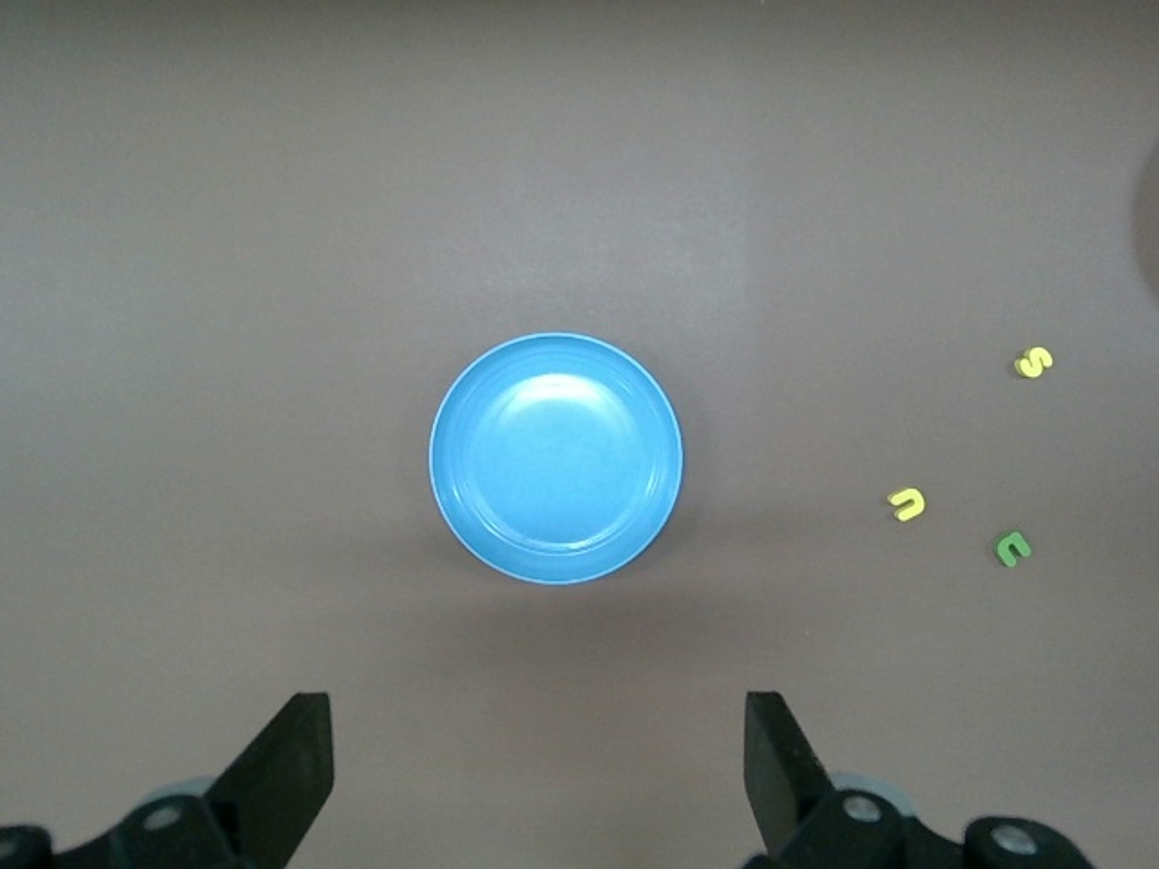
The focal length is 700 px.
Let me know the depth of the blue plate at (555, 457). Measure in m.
approximately 0.567 m

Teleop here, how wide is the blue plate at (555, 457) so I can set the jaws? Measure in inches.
approximately 7.8 in

